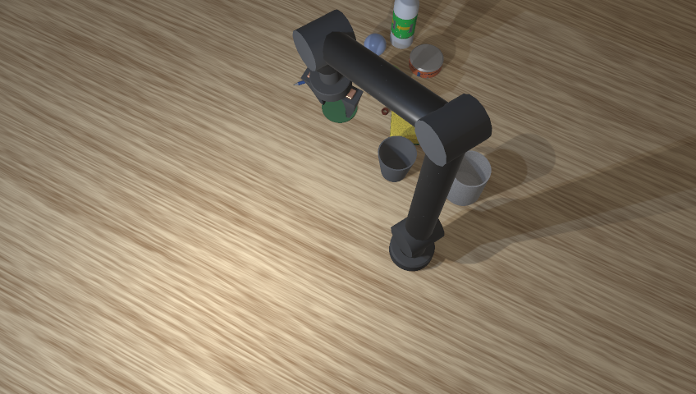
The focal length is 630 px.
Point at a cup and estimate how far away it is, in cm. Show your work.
Location: (396, 158)
Edges: (382, 175), (406, 139)
Span in pixels = √((406 - 382)² + (175 - 139)²) = 43 px
Real span ≈ 9.9 cm
Depth = focal length × real span / span in pixels = 630 × 9.9 / 43 = 145.0 cm
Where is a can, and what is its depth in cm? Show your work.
Location: (426, 61)
Edges: (409, 61), (442, 61)
Span in pixels = 442 - 409 = 33 px
Real span ≈ 8.4 cm
Depth = focal length × real span / span in pixels = 630 × 8.4 / 33 = 160.4 cm
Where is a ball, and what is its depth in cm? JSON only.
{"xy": [375, 43], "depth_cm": 157.0}
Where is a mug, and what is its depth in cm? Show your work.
Location: (470, 176)
Edges: (460, 205), (481, 154)
Span in pixels = √((481 - 460)² + (205 - 154)²) = 55 px
Real span ≈ 12.4 cm
Depth = focal length × real span / span in pixels = 630 × 12.4 / 55 = 142.0 cm
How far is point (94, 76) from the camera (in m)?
1.578
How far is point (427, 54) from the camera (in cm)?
158.2
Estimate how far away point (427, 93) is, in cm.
92.4
